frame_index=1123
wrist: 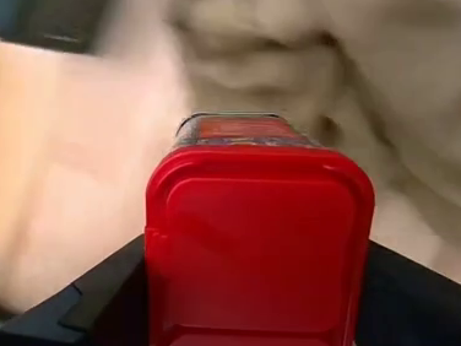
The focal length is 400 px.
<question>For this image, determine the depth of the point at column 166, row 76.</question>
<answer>0.226 m</answer>
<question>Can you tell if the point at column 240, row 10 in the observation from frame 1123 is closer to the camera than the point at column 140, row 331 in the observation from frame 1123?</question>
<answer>No</answer>
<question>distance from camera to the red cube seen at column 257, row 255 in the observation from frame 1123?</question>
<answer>0.079 m</answer>
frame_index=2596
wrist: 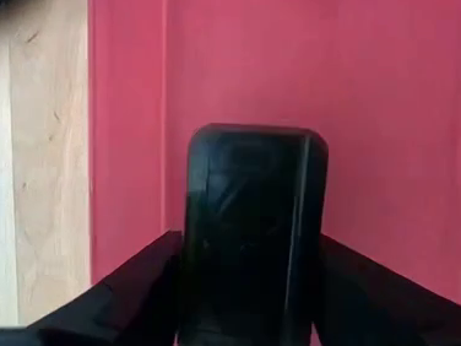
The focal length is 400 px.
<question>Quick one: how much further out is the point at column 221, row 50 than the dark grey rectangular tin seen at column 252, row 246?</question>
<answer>0.075 m</answer>
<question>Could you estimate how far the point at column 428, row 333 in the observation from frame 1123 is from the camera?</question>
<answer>0.064 m</answer>
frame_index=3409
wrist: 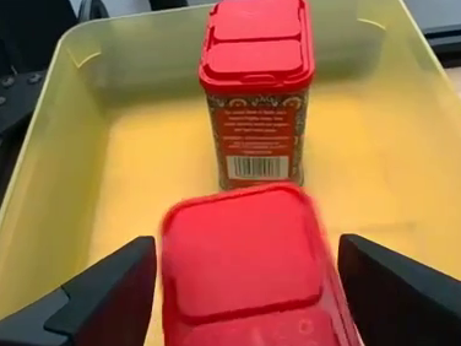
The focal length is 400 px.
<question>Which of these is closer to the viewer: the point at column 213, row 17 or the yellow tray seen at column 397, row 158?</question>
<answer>The point at column 213, row 17</answer>
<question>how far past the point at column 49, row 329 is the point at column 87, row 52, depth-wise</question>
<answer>0.175 m</answer>
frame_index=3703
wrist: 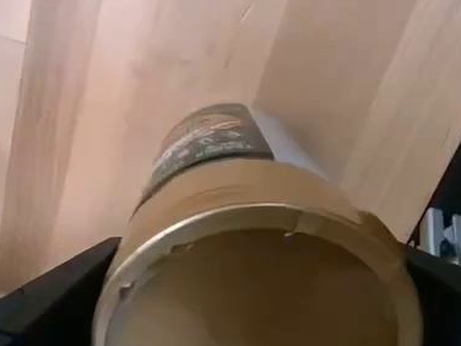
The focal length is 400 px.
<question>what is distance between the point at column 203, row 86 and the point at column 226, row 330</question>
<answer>0.108 m</answer>
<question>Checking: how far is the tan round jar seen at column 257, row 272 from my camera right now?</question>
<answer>0.068 m</answer>
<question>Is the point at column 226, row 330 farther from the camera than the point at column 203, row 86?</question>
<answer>No</answer>
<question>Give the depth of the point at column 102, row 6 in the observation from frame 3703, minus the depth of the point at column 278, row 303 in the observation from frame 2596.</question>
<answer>0.061 m</answer>
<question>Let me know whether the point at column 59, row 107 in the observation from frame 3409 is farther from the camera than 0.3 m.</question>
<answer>No</answer>
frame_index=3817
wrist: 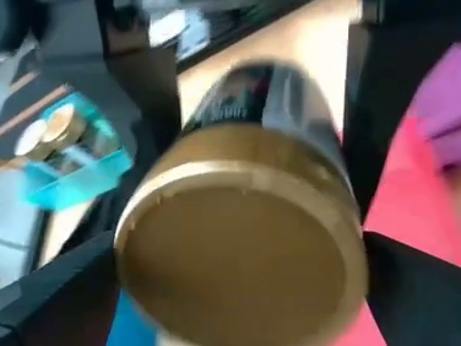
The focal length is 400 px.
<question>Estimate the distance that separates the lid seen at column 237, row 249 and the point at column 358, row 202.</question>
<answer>0.062 m</answer>
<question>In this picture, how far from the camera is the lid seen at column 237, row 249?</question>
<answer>0.084 m</answer>
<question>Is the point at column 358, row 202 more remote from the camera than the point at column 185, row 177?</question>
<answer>Yes</answer>
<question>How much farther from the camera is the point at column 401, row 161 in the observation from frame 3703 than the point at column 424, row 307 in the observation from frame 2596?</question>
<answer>0.108 m</answer>
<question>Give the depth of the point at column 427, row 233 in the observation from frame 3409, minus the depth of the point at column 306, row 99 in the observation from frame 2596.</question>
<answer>0.041 m</answer>
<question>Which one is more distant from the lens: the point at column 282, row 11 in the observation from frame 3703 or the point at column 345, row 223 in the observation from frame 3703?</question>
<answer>The point at column 282, row 11 in the observation from frame 3703</answer>
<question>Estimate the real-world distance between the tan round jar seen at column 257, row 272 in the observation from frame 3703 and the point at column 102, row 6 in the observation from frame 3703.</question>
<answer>0.123 m</answer>
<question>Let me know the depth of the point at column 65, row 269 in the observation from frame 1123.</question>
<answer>0.257 m</answer>
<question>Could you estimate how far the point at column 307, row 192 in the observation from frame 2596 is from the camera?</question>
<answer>0.086 m</answer>
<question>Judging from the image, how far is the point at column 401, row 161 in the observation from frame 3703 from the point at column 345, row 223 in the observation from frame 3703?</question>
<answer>0.123 m</answer>
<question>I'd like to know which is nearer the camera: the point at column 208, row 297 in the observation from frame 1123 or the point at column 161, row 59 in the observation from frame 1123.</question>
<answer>The point at column 208, row 297 in the observation from frame 1123</answer>
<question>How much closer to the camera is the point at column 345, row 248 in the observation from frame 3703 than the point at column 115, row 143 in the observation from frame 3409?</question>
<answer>0.186 m</answer>
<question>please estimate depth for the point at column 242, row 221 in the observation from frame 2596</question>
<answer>0.086 m</answer>
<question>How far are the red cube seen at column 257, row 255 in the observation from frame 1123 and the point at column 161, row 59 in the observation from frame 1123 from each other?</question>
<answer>0.172 m</answer>
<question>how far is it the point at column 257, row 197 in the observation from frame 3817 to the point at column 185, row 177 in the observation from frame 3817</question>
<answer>0.015 m</answer>
